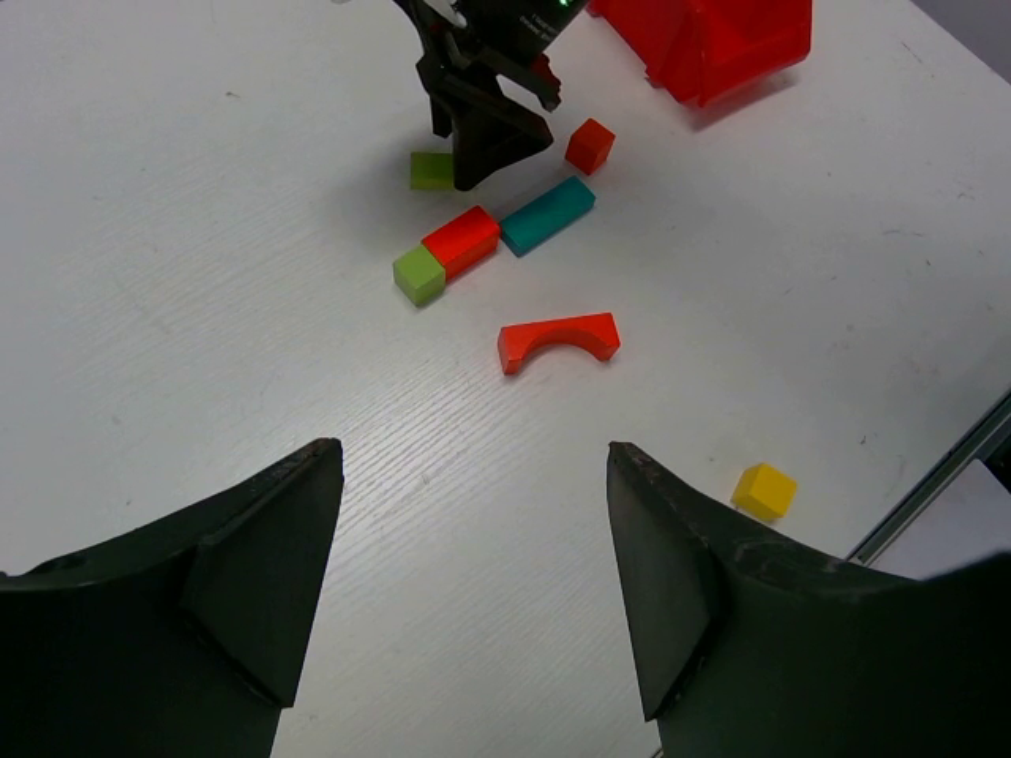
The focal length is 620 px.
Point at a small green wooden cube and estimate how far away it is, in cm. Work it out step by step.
Location: (419, 275)
Edges: (403, 256), (437, 296)
Size in the image = √((437 − 403)² + (296 − 256)²) = 52 px
True size ≈ 3.4 cm
Depth = focal length × true size ÷ size in the image = 620 × 3.4 ÷ 52 = 40.5 cm
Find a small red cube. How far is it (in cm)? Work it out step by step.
Location: (591, 141)
Edges: (575, 166), (604, 127)
Size in the image = √((604 − 575)² + (166 − 127)²) = 49 px
True size ≈ 3.5 cm
Depth = focal length × true size ÷ size in the image = 620 × 3.5 ÷ 49 = 44.3 cm
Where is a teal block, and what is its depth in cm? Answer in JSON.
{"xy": [571, 201], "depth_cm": 45.2}
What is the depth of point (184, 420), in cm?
37.7
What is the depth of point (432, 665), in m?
0.35
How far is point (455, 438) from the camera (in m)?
0.39
